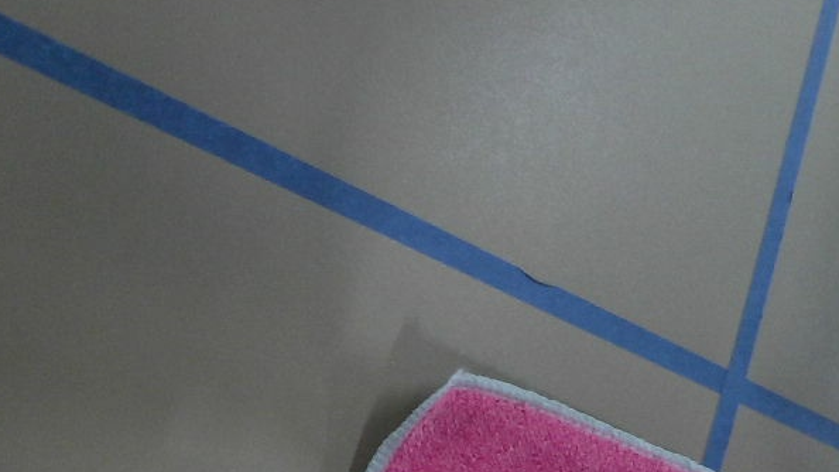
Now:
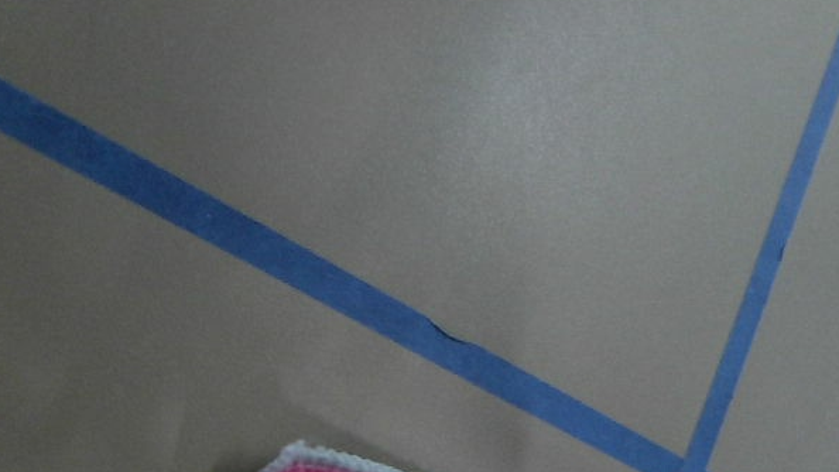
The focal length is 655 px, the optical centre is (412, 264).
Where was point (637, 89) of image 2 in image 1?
[663, 73]
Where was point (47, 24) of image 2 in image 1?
[225, 66]
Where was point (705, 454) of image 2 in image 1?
[744, 364]
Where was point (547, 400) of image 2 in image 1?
[616, 327]
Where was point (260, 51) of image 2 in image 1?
[377, 71]
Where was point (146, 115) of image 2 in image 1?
[301, 128]
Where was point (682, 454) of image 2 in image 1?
[726, 365]
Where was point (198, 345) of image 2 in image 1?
[355, 300]
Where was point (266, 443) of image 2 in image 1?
[410, 372]
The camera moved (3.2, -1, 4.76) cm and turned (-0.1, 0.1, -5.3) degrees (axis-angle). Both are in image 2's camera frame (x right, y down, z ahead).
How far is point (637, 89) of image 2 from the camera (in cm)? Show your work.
Same point in image 1: (663, 73)
Lens distortion: small
Without the rotation = (663, 73) rotated by (0.1, -0.1, 5.3) degrees = (678, 96)
Disparity in x = 678 - 637 = 41 px
Pixels from centre = 678 - 412 = 266 px
Depth = (focal length * move right - pixels from centre * move ahead) / disparity = (655 * 3.2 - 266 * 4.76) / 41 = (2096 - 1266.16) / 41 = 829.84 / 41 = 20.2 cm
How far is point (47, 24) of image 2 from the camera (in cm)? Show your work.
Same point in image 1: (225, 66)
Lens distortion: small
Without the rotation = (225, 66) rotated by (0.1, -0.1, 5.3) degrees = (243, 48)
Disparity in x = 243 - 47 = 196 px
Pixels from centre = 243 - 412 = -169 px
Depth = (focal length * move right - pixels from centre * move ahead) / disparity = (655 * 3.2 - (-169) * 4.76) / 196 = (2096 - (-804.44)) / 196 = 2900.44 / 196 = 14.8 cm
